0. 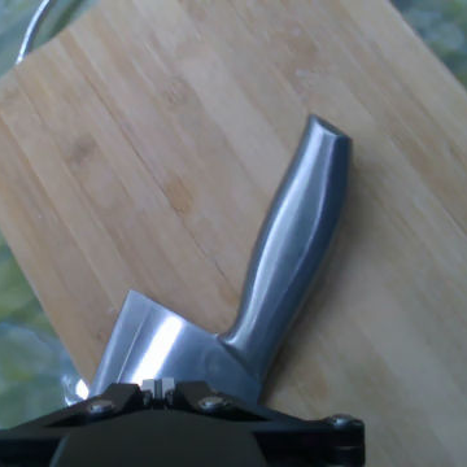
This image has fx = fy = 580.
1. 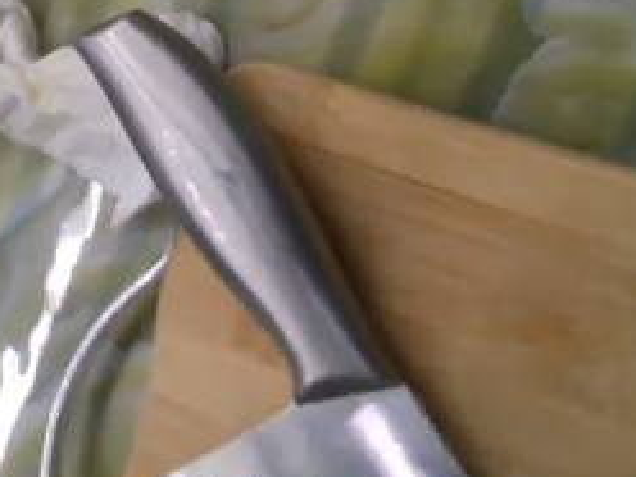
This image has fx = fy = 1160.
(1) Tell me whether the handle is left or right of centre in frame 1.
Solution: Left
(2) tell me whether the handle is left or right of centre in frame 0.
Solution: Right
